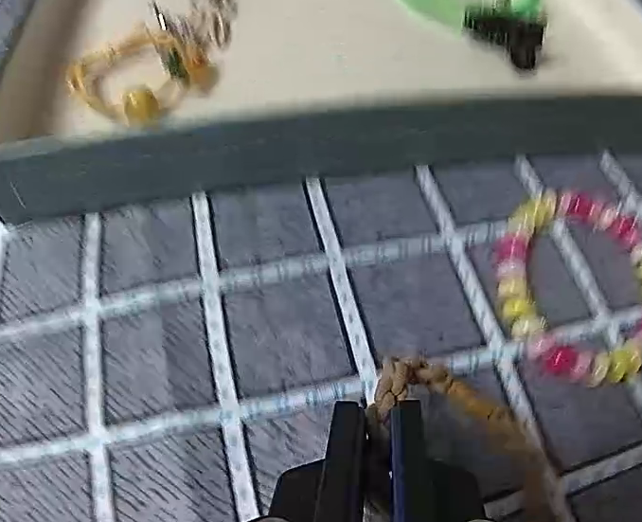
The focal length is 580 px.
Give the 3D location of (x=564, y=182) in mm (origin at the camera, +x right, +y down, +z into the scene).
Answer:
(91, -30, 205)

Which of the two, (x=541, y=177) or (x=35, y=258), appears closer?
(x=35, y=258)

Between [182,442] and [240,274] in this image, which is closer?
[182,442]

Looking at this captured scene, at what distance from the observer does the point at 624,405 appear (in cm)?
15.2

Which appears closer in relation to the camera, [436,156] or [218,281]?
[218,281]

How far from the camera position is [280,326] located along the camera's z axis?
169 millimetres

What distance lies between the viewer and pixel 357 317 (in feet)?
0.560

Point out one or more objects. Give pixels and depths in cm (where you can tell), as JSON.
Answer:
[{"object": "tan braided cord bracelet", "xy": [474, 413]}, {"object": "grey tray", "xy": [335, 152], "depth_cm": 19.3}, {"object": "pink-and-yellow bead bracelet", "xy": [583, 288]}, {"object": "yellow bracelet", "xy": [132, 76]}, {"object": "black clip", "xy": [512, 32], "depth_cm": 23.8}]

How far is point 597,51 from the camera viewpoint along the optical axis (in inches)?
10.28

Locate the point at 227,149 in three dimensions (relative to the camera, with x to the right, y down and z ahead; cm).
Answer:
(-3.0, -3.5, 18.2)

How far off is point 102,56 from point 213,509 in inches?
7.57

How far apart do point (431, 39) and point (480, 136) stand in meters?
0.082

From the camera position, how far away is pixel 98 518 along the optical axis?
13.6 cm

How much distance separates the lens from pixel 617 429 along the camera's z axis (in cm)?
14.8

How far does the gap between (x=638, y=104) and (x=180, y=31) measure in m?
0.196

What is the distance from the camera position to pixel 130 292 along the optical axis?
6.93 inches

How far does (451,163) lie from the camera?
0.677 ft

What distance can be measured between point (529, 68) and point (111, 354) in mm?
207
